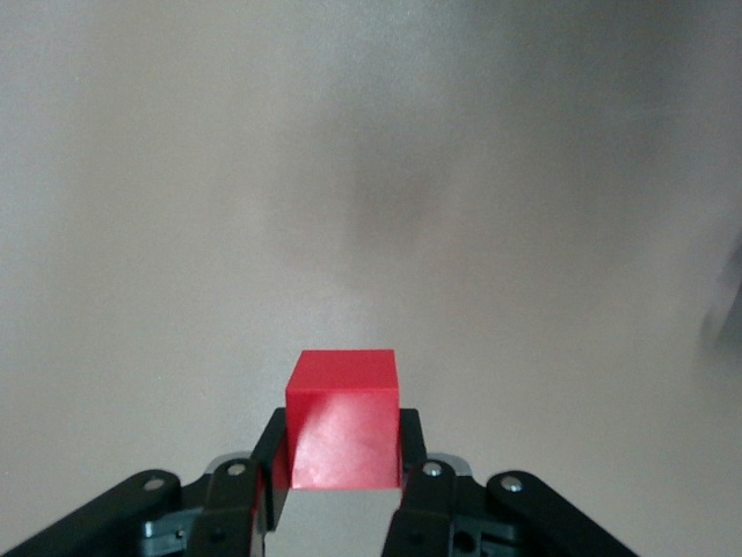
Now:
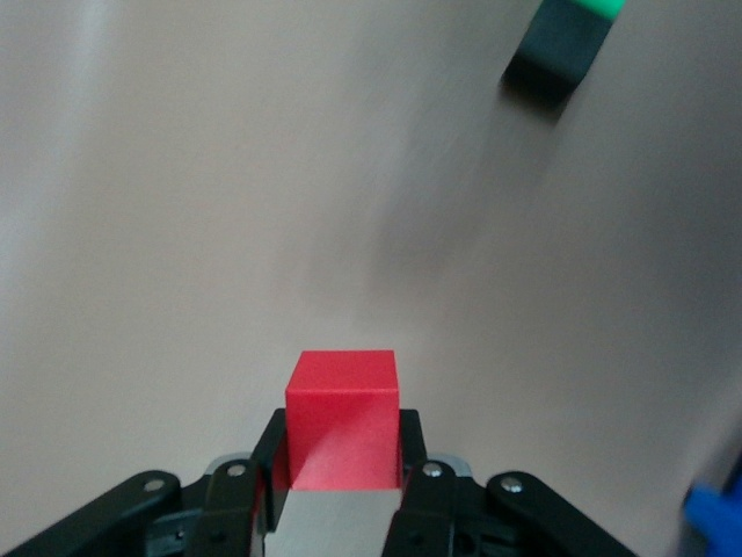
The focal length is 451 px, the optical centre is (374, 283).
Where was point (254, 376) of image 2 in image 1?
[335, 114]
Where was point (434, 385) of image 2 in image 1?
[516, 100]
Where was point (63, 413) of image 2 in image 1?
[142, 182]
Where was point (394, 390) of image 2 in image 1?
moved
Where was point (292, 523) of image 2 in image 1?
[389, 259]
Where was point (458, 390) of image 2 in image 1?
[541, 102]
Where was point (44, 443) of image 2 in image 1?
[129, 216]
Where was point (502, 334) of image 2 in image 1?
[581, 38]
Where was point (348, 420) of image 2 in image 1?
moved
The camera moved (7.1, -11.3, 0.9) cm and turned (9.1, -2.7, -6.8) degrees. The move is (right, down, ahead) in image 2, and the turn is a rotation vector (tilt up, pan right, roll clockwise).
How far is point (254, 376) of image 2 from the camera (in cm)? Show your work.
In image 1: (335, 114)
Lens distortion: small
Without the rotation = (335, 114) rotated by (-9.1, 2.7, 6.8) degrees = (373, 190)
Parallax in y = 190 − 376 = -186 px
Pixels from centre = 190 − 283 = -93 px
Depth = (focal length × move down − pixels from centre × move ahead) ÷ parallax = (451 × (-11.3) − (-93) × 0.9) ÷ (-186) = (-5096.3 − (-83.7)) ÷ (-186) = -5012.6 ÷ (-186) = 26.9 cm
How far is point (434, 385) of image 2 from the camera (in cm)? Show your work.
In image 1: (516, 100)
Lens distortion: small
Without the rotation = (516, 100) rotated by (-9.1, 2.7, 6.8) degrees = (548, 195)
Parallax in y = 195 − 385 = -190 px
Pixels from centre = 195 − 283 = -88 px
Depth = (focal length × move down − pixels from centre × move ahead) ÷ parallax = (451 × (-11.3) − (-88) × 0.9) ÷ (-190) = (-5096.3 − (-79.2)) ÷ (-190) = -5017.1 ÷ (-190) = 26.4 cm
